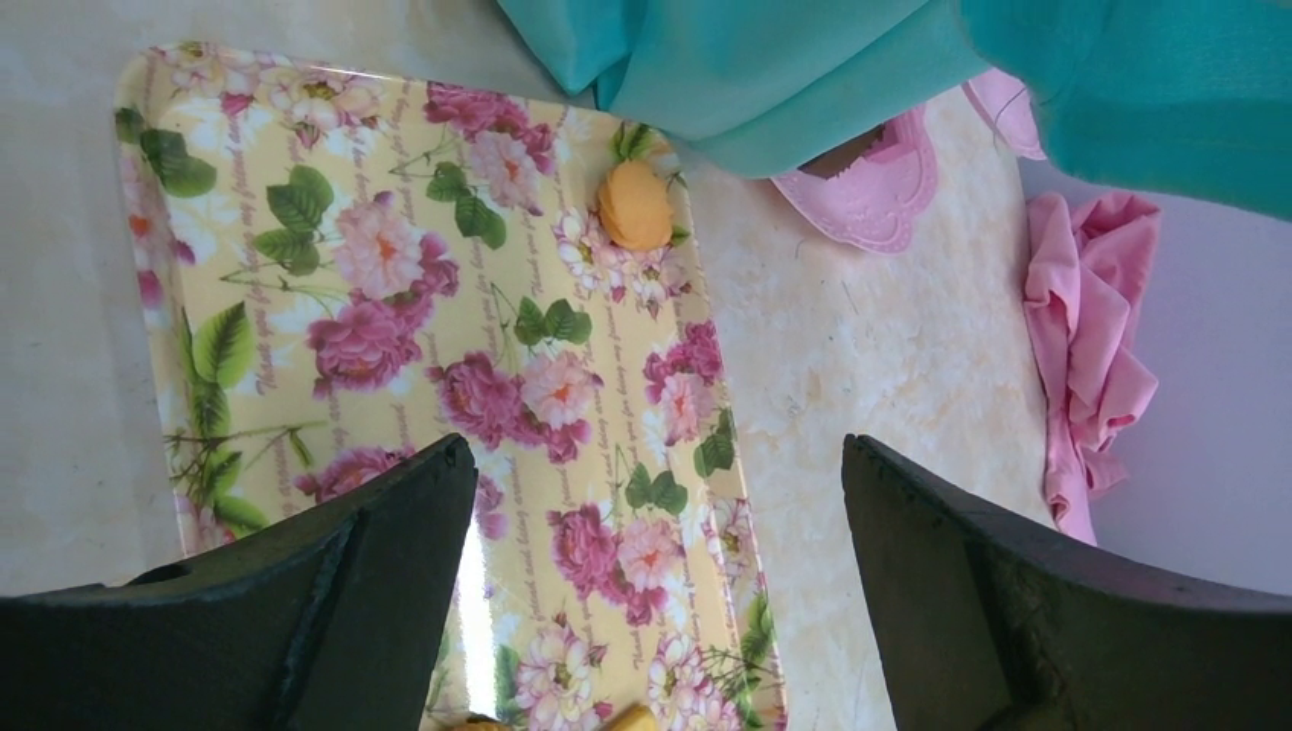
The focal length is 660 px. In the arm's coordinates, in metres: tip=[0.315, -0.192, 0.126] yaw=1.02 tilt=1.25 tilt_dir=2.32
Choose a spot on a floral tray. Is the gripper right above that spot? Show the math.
Floral tray: pixel (396, 297)
Where the gripper would land: (461, 488)
Offset right in the picture ≈ -0.032 m
Offset up in the picture ≈ 0.061 m
Picture right, in the arm's axes = (cos(yaw), sin(yaw)) = (cos(1.02), sin(1.02)) = (0.523, 0.852)
Picture up, in the arm's axes = (-sin(yaw), cos(yaw)) = (-0.852, 0.523)
Move = offset right * picture right + offset up * picture up = -0.032 * (0.523, 0.852) + 0.061 * (-0.852, 0.523) = (-0.069, 0.005) m
Goal = tip + move = (0.315, -0.192) + (-0.069, 0.005) = (0.246, -0.187) m
Distance to move = sqrt((-0.069)^2 + 0.005^2) = 0.069 m
Lined up (within 0.02 m)? 0.069 >= 0.02, so no
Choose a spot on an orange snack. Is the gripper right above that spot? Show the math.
Orange snack: pixel (634, 206)
Where the gripper would land: (461, 488)
Offset right in the picture ≈ 0.057 m
Offset up in the picture ≈ 0.123 m
Picture right, in the arm's axes = (cos(yaw), sin(yaw)) = (cos(1.02), sin(1.02)) = (0.523, 0.852)
Picture up, in the arm's axes = (-sin(yaw), cos(yaw)) = (-0.852, 0.523)
Move = offset right * picture right + offset up * picture up = 0.057 * (0.523, 0.852) + 0.123 * (-0.852, 0.523) = (-0.075, 0.113) m
Goal = tip + move = (0.315, -0.192) + (-0.075, 0.113) = (0.240, -0.079) m
Distance to move = sqrt((-0.075)^2 + 0.113^2) = 0.136 m
Lined up (within 0.02 m)? 0.136 >= 0.02, so no
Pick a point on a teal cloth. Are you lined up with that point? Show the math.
Teal cloth: pixel (765, 79)
Where the gripper would land: (461, 488)
Offset right in the picture ≈ 0.037 m
Offset up in the picture ≈ 0.118 m
Picture right, in the arm's axes = (cos(yaw), sin(yaw)) = (cos(1.02), sin(1.02)) = (0.523, 0.852)
Picture up, in the arm's axes = (-sin(yaw), cos(yaw)) = (-0.852, 0.523)
Move = offset right * picture right + offset up * picture up = 0.037 * (0.523, 0.852) + 0.118 * (-0.852, 0.523) = (-0.081, 0.093) m
Goal = tip + move = (0.315, -0.192) + (-0.081, 0.093) = (0.234, -0.099) m
Distance to move = sqrt((-0.081)^2 + 0.093^2) = 0.123 m
Lined up (within 0.02 m)? 0.123 >= 0.02, so no
